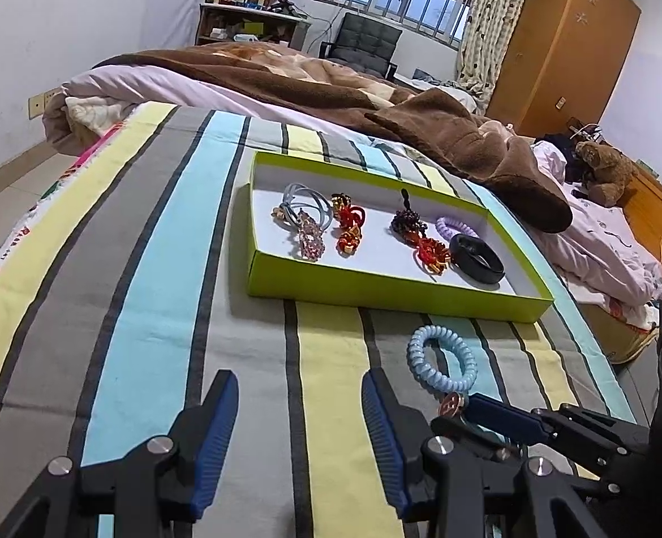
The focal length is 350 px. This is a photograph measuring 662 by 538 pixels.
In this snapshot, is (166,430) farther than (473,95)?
No

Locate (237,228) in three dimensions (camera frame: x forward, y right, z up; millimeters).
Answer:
(256, -70, 31)

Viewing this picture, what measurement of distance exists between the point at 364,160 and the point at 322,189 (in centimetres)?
13.9

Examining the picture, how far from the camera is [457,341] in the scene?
0.760 ft

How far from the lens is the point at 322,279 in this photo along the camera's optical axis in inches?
8.25

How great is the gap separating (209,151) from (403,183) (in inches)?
8.13

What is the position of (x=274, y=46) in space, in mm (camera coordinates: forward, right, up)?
(1480, -254, 1126)

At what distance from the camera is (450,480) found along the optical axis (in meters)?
0.064

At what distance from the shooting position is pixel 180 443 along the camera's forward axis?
73 mm

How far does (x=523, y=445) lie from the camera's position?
167 millimetres

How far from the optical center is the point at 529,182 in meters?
0.624

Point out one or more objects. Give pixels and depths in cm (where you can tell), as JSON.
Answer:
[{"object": "brown blanket", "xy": [360, 91]}, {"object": "wooden wardrobe", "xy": [563, 41]}, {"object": "light-blue coil bracelet", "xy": [442, 357]}, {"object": "lime-green tray", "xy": [393, 289], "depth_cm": 22.6}]

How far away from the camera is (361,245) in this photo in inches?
11.38

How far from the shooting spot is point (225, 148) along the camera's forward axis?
357 millimetres

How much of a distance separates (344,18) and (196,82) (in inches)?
87.80

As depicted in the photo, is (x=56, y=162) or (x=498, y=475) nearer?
(x=498, y=475)

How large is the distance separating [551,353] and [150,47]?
221.4cm

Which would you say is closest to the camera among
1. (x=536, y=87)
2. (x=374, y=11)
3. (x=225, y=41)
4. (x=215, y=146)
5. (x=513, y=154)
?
(x=215, y=146)
